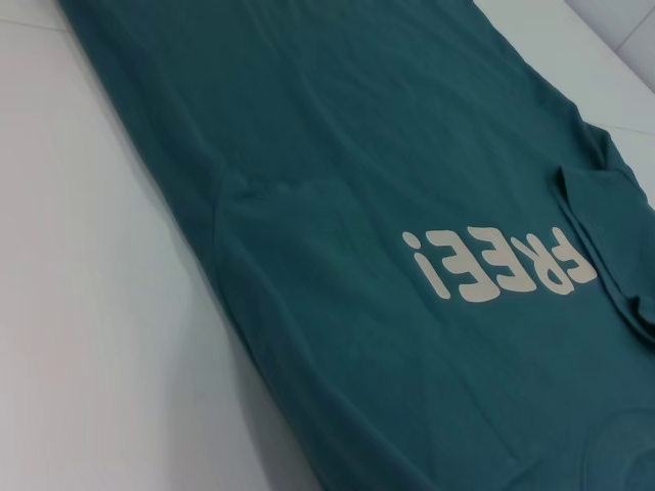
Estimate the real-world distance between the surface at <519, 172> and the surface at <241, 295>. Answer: Approximately 31.3 cm.
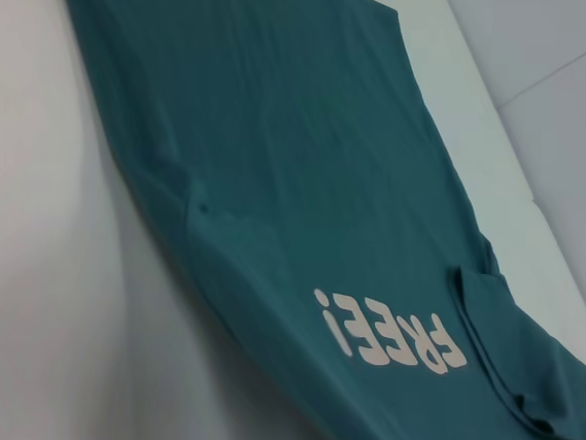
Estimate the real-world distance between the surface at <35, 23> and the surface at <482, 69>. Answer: Approximately 95.5 cm.
